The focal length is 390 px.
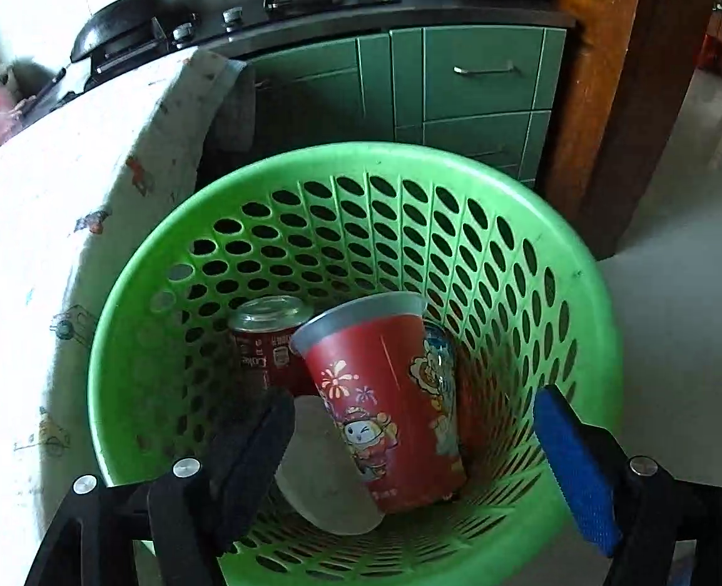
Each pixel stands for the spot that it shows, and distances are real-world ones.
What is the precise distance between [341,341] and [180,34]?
0.738 m

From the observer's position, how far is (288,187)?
260mm

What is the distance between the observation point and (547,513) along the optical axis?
0.335 ft

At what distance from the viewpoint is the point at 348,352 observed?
8.18 inches

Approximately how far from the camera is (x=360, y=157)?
24.5 cm

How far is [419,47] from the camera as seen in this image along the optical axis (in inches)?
23.37

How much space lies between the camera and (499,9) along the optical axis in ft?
1.786

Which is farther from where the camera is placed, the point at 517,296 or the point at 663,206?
the point at 663,206

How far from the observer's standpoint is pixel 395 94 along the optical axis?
66.4cm

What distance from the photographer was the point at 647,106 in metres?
0.608

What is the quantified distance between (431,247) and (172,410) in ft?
0.699

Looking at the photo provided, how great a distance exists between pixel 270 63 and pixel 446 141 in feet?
1.336

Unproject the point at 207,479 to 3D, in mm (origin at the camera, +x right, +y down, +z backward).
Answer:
(-34, 40, -72)

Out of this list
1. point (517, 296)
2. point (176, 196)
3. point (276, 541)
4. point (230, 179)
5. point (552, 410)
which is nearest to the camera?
point (552, 410)

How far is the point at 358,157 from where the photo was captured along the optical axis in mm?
246

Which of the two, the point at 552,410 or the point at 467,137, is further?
the point at 467,137

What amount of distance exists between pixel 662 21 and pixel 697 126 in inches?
84.08

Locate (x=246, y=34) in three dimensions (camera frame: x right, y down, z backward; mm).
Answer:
(-212, -441, -534)

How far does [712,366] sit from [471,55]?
113.6 cm

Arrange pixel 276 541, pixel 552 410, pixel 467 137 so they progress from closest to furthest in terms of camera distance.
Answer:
pixel 552 410 < pixel 276 541 < pixel 467 137

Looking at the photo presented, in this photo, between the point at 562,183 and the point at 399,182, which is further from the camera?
the point at 562,183

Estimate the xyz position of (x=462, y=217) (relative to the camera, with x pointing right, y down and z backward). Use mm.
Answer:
(65, -49, -240)

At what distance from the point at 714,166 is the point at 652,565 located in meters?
2.479
